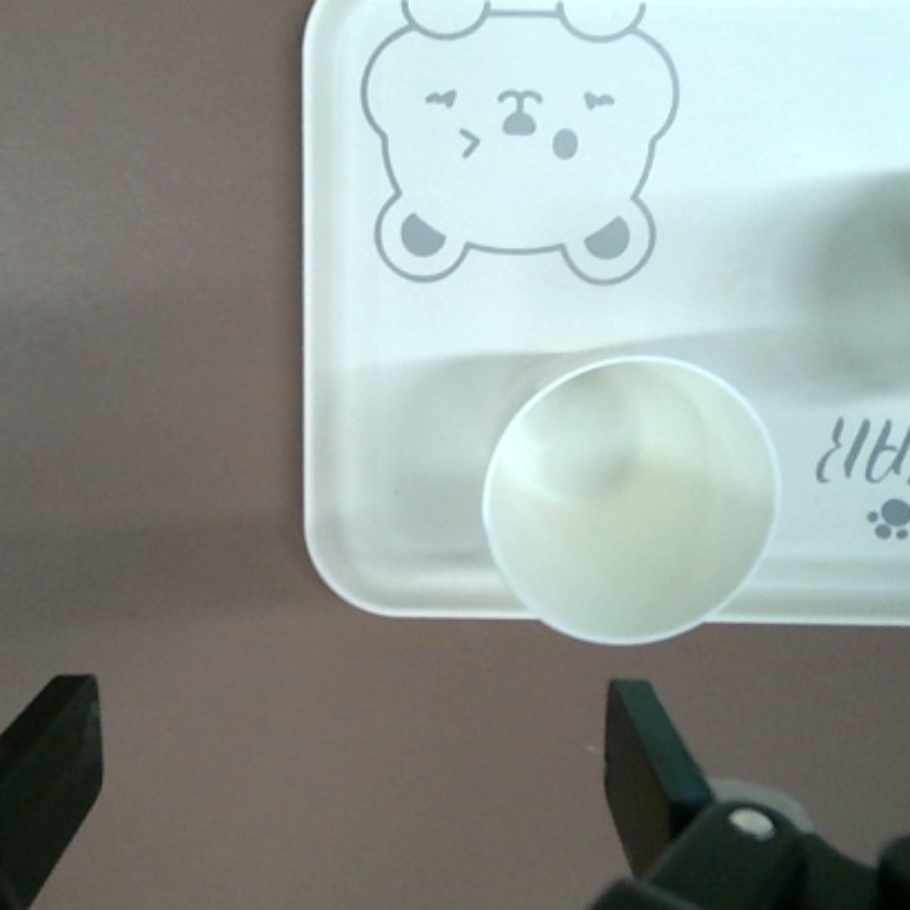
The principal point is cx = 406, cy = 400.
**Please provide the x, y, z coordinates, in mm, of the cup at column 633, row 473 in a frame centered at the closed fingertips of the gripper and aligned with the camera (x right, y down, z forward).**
(91, -36, 140)

